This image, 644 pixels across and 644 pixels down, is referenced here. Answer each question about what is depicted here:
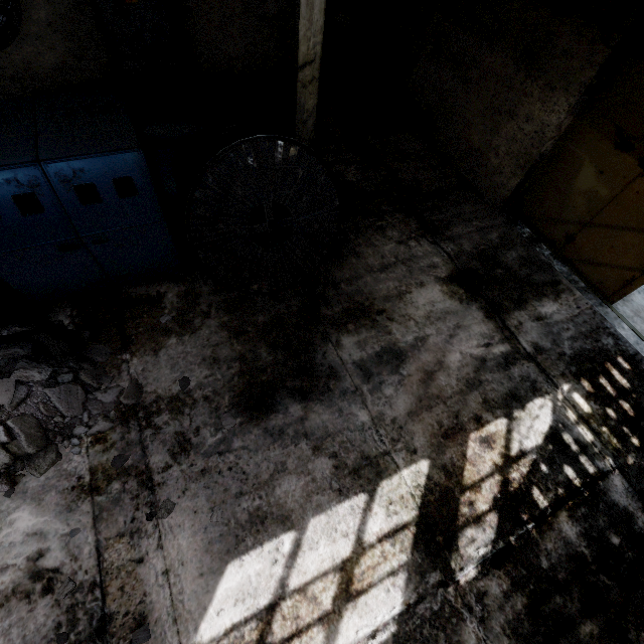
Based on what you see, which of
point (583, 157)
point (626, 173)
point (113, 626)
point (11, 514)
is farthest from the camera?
point (583, 157)

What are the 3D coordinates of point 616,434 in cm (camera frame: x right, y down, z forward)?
(418, 159, 457)

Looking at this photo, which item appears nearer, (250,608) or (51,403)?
(250,608)

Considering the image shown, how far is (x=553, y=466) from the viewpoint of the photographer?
13.9ft

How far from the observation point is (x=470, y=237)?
6379mm

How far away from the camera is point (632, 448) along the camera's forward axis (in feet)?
14.7

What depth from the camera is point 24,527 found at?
3.35 metres

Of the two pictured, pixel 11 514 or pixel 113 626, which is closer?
pixel 113 626

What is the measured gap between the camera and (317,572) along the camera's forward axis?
341cm

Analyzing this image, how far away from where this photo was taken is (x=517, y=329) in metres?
5.34

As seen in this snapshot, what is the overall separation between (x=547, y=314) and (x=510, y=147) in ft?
11.0

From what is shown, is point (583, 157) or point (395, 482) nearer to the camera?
point (395, 482)

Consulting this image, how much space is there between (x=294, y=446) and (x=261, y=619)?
164 centimetres

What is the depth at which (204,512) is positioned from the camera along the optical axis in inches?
141

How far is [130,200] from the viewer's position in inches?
160

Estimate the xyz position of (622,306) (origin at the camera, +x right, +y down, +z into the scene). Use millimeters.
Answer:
(5564, -289, 5965)

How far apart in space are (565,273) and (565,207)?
121 cm

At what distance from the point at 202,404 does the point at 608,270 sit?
278 inches

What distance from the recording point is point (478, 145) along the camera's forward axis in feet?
22.6

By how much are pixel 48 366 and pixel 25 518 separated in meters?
1.63

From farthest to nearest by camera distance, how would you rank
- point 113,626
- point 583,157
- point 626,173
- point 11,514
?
point 583,157 → point 626,173 → point 11,514 → point 113,626

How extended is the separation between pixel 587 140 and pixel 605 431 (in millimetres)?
4679

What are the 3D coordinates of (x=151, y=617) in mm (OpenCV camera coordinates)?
(-1642, 2843, 3100)
